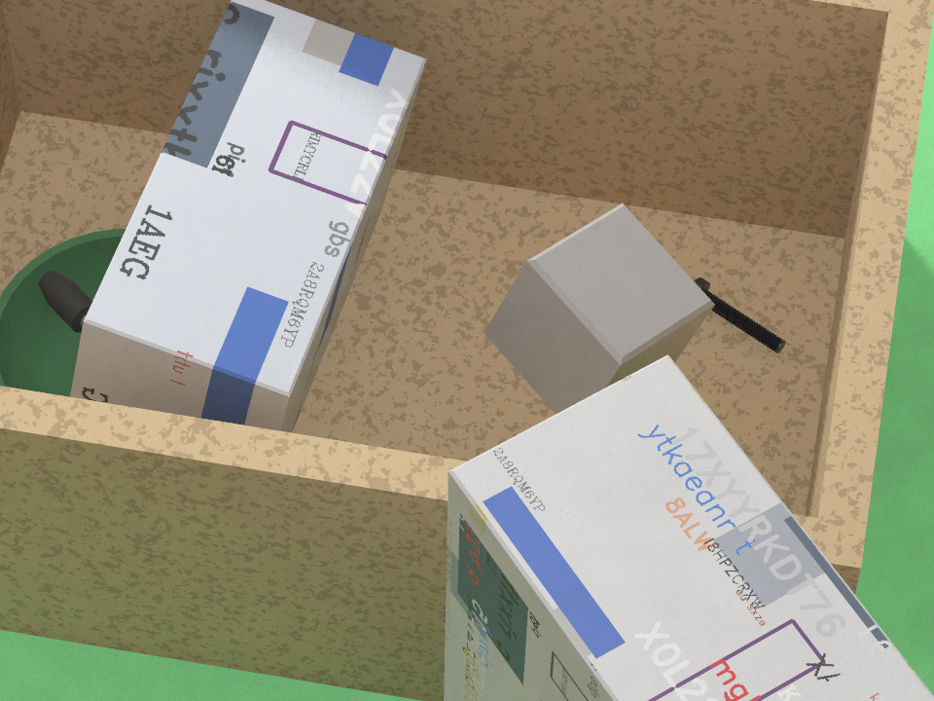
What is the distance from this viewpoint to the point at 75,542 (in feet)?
3.08

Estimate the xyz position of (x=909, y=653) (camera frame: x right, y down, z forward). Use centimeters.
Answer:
(13.3, 9.1, 99.3)

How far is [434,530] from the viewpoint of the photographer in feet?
2.94

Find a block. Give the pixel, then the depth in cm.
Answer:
[596,311], 92.6 cm

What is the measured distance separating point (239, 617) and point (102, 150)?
199mm

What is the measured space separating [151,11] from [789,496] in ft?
0.82

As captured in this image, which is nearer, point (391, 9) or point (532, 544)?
point (532, 544)

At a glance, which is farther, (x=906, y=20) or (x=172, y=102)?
(x=172, y=102)

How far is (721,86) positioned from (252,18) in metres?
0.15

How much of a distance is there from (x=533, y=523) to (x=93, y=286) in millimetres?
325

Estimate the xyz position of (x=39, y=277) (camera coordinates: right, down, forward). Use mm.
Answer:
(-134, -23, 1036)

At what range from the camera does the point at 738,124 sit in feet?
3.38

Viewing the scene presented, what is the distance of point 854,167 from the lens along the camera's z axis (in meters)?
1.04

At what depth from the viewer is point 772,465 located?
102.4 centimetres

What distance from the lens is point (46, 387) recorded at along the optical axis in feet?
3.38

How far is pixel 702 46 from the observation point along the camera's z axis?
1.00 meters

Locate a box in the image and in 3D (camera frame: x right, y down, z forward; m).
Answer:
(251,223), at (-0.062, -0.036, 0.948)

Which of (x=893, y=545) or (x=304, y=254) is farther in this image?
(x=893, y=545)

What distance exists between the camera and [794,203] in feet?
3.48
